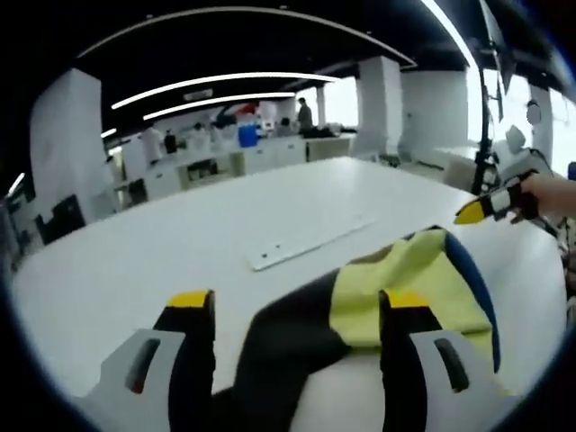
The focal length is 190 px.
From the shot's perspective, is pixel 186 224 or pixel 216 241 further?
pixel 186 224

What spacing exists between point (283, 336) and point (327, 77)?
5.932m

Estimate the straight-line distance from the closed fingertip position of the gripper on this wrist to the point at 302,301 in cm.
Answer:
10.1

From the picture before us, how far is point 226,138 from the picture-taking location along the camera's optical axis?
6.566 ft

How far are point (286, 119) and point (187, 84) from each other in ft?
8.611

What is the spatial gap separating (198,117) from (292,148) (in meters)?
4.579

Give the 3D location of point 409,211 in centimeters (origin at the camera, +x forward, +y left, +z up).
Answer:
(42.4, -29.1, 0.2)

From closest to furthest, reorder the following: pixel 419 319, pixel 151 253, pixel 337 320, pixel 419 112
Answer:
pixel 419 319 → pixel 337 320 → pixel 151 253 → pixel 419 112

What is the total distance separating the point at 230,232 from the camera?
401mm

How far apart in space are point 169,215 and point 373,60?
4624 millimetres

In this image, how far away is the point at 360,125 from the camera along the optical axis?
4.115 m

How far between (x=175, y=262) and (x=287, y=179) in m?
0.518

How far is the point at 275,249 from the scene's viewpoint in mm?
335

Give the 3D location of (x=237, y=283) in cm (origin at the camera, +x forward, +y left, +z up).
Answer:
(26.5, 8.7, -10.8)

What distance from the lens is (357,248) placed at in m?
0.319

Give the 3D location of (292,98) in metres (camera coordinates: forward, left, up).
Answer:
(5.587, 0.077, 3.768)

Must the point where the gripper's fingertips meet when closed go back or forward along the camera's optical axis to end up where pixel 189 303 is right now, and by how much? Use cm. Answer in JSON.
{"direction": "back", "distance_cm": 4.1}

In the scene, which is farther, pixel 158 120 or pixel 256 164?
pixel 158 120

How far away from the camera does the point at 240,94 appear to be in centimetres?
514.4

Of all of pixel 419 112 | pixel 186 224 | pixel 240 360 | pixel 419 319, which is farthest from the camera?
pixel 419 112

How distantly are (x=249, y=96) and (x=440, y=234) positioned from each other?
6.513 m

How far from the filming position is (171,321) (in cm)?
6.5

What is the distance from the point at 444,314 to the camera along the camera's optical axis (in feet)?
0.494

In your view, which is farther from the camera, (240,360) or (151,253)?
(151,253)

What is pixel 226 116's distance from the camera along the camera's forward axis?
499.2cm

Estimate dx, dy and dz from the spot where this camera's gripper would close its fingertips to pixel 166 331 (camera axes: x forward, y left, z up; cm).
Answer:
(-6.7, 5.3, -0.2)

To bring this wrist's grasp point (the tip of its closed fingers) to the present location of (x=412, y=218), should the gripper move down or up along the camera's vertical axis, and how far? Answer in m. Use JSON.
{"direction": "up", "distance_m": 0.036}
